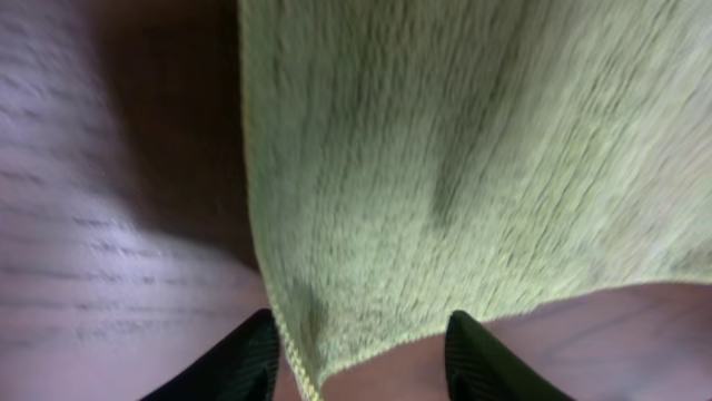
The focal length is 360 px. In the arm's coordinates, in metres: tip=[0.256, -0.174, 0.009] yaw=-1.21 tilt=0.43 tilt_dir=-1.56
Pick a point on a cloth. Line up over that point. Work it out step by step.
Cloth: at (478, 138)
Going straight down, the gripper lands at: (333, 284)
Error right in the image ≈ 0.044 m
Error up in the image ≈ 0.040 m
Image right, in the arm's axes = (cos(yaw), sin(yaw)) = (cos(-1.21), sin(-1.21)) = (0.353, -0.936)
Image up, in the arm's axes = (-sin(yaw), cos(yaw)) = (0.936, 0.353)
Move = error right × image right + error up × image up = 0.044 × (0.353, -0.936) + 0.040 × (0.936, 0.353) = (0.053, -0.027) m
Goal = tip + move = (0.256, -0.174) + (0.053, -0.027) = (0.309, -0.201) m
Length of the move = √(0.053² + (-0.027)²) = 0.059 m
Lined up to begin with (within 0.02 m)? 0.059 ≥ 0.02, so no
